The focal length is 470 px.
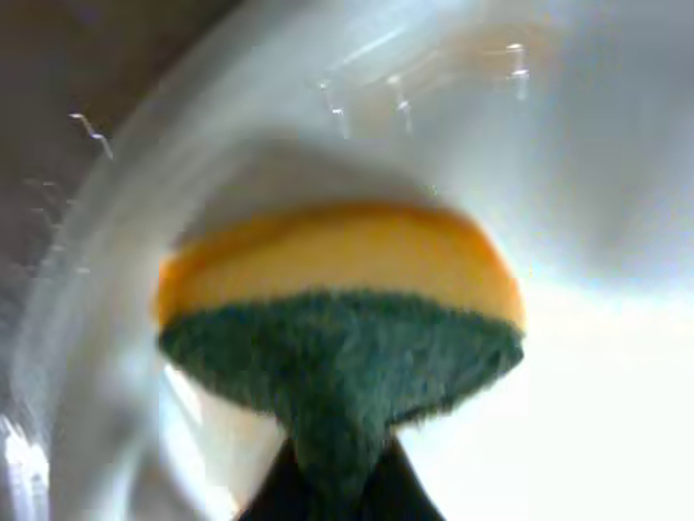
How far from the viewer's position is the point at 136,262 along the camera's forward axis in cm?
7.9

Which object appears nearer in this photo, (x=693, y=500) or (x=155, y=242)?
(x=155, y=242)

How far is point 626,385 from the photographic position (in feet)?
0.333

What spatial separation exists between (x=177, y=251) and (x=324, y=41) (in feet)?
0.136

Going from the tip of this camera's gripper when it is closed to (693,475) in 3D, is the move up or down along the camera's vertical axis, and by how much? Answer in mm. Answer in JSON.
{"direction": "down", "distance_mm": 20}

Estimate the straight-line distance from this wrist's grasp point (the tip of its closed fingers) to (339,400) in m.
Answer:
0.026

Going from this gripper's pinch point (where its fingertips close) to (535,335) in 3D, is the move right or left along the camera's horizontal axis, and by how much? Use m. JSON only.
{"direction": "right", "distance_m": 0.039}

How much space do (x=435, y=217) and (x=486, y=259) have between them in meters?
0.013

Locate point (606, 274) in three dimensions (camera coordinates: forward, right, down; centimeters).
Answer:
(9.1, 5.1, 0.3)

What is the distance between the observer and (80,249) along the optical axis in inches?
3.03

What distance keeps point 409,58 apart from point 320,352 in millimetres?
47

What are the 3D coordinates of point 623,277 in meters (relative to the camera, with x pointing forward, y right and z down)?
(0.092, 0.054, 0.003)

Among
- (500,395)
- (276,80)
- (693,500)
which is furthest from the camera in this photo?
(693,500)

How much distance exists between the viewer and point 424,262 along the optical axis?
0.081 meters

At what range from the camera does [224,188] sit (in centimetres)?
7.7

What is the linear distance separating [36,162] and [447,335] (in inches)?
2.88

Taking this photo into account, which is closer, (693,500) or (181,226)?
(181,226)

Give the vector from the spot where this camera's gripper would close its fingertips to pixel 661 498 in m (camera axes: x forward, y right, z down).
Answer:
(0.023, 0.081, 0.027)

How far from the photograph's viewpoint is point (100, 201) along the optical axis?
0.245ft

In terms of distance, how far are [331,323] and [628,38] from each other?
2.56 inches

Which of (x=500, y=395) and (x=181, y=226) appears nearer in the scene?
(x=181, y=226)

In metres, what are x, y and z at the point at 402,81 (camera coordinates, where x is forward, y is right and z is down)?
(0.073, 0.009, -0.028)

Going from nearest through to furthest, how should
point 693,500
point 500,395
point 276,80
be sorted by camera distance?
point 276,80 → point 500,395 → point 693,500

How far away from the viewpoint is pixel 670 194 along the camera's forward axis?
86 mm

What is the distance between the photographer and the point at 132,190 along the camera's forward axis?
75 mm

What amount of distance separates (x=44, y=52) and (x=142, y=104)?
1.5 cm

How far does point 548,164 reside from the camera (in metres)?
0.081
